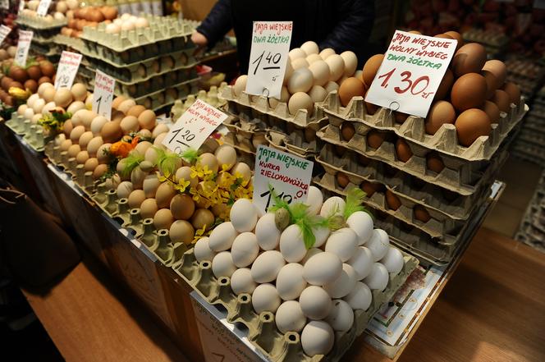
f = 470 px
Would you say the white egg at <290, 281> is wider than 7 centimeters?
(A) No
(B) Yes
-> A
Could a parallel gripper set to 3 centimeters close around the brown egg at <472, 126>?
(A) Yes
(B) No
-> B
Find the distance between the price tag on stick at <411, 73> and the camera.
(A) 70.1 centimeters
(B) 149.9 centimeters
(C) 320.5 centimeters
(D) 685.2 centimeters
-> A
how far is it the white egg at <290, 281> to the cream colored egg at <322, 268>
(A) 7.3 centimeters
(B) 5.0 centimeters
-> B
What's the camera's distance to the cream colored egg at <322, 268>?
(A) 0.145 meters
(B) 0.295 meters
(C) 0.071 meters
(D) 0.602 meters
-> D
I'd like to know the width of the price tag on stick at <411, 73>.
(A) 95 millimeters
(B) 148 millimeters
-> A
